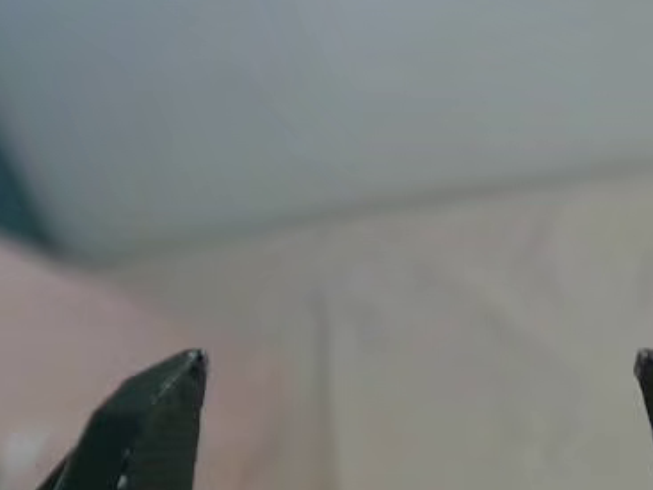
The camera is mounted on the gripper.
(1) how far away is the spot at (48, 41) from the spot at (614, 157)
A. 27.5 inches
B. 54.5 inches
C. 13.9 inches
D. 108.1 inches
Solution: A.
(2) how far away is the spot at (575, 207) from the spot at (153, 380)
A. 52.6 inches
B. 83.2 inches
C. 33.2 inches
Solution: C.
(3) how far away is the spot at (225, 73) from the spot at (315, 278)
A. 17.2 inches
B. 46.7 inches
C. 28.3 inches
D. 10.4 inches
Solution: D.
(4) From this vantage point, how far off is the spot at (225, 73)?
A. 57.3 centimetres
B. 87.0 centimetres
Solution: B.
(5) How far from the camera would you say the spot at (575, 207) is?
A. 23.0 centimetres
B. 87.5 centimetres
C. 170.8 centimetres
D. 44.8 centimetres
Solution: B.
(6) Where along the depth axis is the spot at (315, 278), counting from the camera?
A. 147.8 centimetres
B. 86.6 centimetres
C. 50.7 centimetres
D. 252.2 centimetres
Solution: B.
